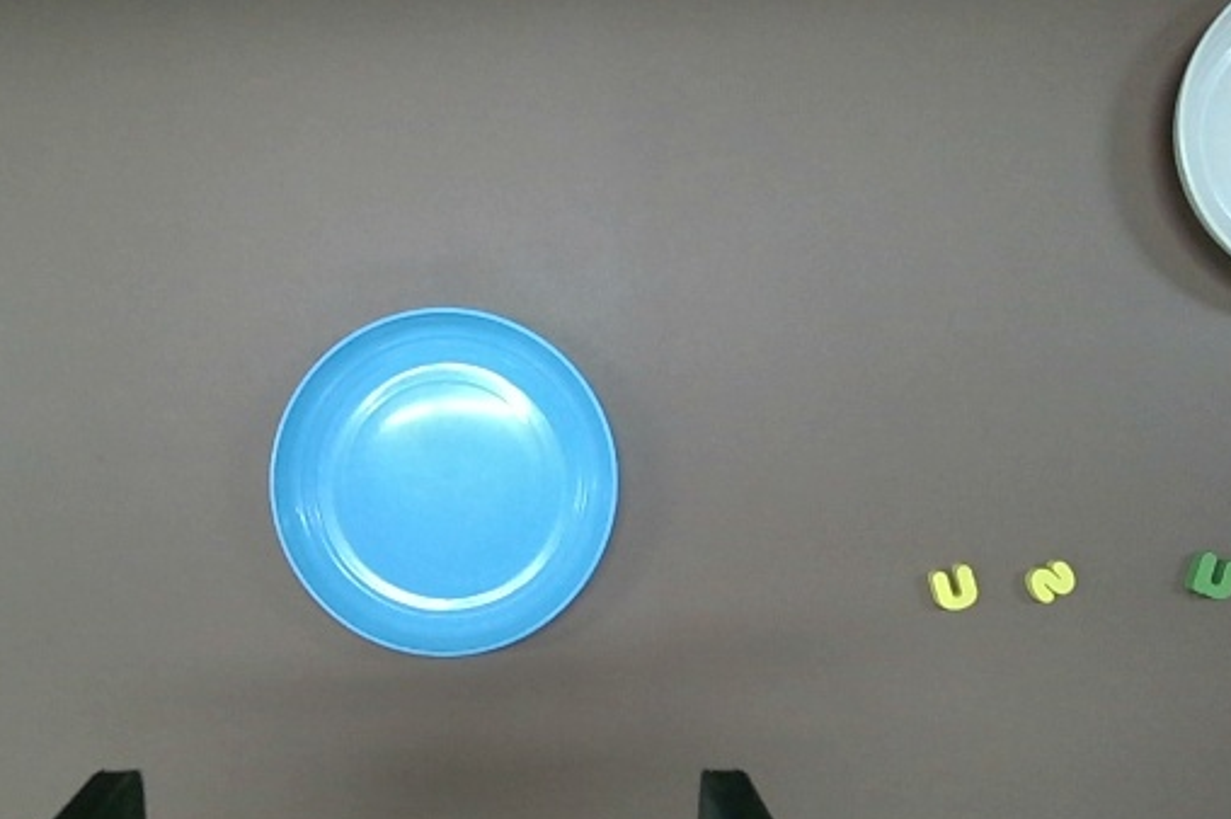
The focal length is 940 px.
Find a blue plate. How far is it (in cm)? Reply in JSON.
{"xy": [444, 480], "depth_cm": 55.0}
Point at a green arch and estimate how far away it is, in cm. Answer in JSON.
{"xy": [1215, 575], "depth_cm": 53.7}
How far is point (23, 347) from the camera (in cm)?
56.8
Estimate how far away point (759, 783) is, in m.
0.55
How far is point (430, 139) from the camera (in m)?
0.56
